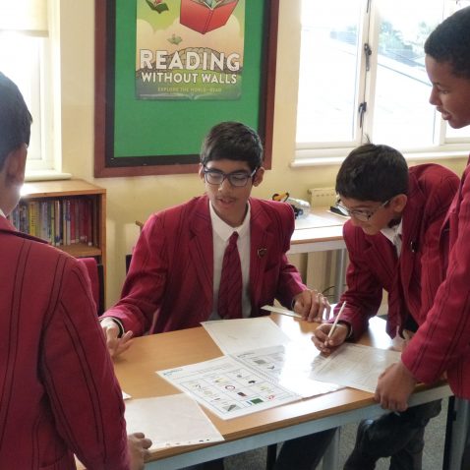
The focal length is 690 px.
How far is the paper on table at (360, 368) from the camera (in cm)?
180.2
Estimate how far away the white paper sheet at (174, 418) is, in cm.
146.4
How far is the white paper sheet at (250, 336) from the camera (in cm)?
197.4
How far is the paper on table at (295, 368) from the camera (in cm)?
177.3
